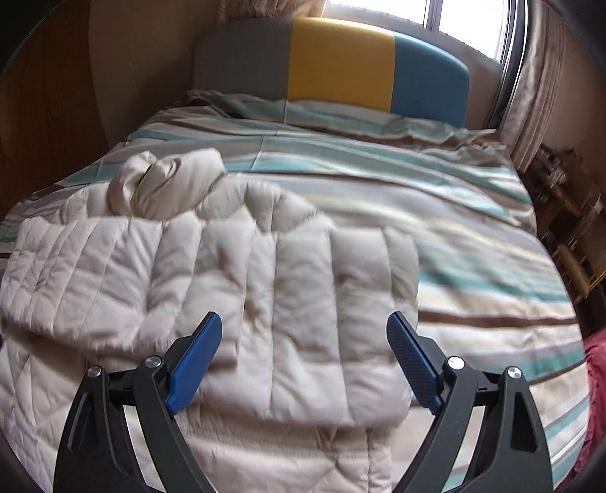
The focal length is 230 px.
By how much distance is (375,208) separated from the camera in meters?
0.29

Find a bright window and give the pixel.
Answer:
(378,7)

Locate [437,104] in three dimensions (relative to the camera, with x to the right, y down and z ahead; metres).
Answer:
(0.536, -0.587, 0.681)

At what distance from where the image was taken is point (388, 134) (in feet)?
2.28

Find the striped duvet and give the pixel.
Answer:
(435, 212)

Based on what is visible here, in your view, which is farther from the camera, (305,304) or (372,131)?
(372,131)

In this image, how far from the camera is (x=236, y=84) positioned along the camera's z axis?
65.4 centimetres

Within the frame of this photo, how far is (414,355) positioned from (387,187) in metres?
0.29

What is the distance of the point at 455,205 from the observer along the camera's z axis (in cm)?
32.1

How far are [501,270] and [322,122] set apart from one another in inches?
25.88

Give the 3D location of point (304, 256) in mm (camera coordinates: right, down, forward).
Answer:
(1, 4, 191)

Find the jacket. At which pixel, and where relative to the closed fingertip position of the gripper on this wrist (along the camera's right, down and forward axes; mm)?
(235,273), offset (-50, -21, 36)

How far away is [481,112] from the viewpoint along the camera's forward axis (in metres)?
0.85

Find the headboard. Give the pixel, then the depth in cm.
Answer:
(341, 57), 59.6 cm

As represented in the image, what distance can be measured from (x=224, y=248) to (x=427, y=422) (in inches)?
8.43

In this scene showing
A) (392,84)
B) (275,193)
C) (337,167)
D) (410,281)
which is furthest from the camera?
(392,84)

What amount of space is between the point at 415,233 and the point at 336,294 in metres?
0.16

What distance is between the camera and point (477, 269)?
24.7 centimetres

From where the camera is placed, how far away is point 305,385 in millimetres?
127

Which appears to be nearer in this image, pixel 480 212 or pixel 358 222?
pixel 358 222

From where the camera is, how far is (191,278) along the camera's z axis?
15.5 centimetres
